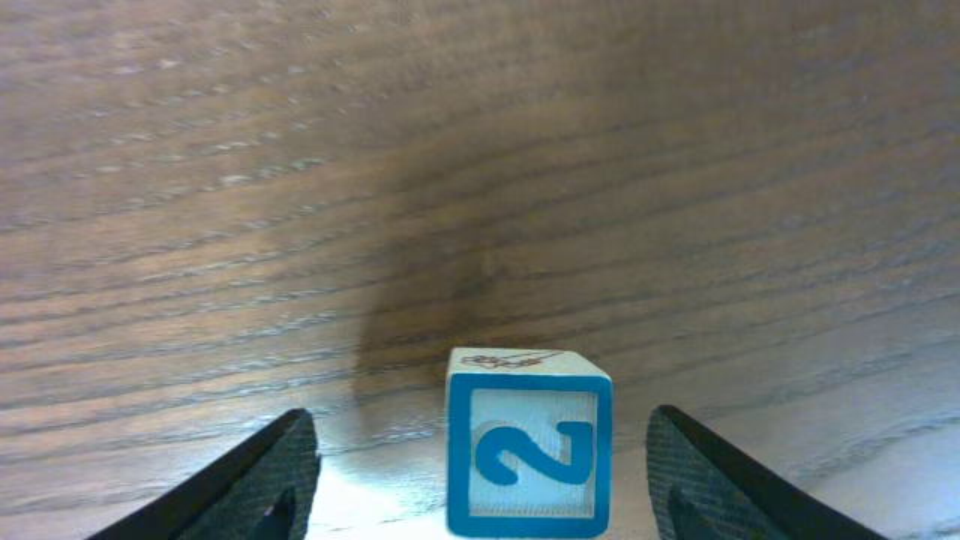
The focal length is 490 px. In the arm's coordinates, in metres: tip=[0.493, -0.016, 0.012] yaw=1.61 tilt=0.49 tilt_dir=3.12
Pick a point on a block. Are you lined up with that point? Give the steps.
Block: at (528, 396)
Where the gripper would land: (474, 446)
Error right in the image ≈ 0.009 m
Error up in the image ≈ 0.012 m
Image right, in the arm's axes = (cos(yaw), sin(yaw)) = (cos(1.61), sin(1.61)) = (-0.039, 0.999)
Image up, in the arm's axes = (-sin(yaw), cos(yaw)) = (-0.999, -0.039)
Move = error right × image right + error up × image up = 0.009 × (-0.039, 0.999) + 0.012 × (-0.999, -0.039) = (-0.012, 0.009) m
Target = tip + move = (0.493, -0.016) + (-0.012, 0.009) = (0.481, -0.007) m
Distance to move = √((-0.012)² + 0.009²) = 0.015 m
Lined up (within 0.02 m)? 0.015 < 0.02, so yes
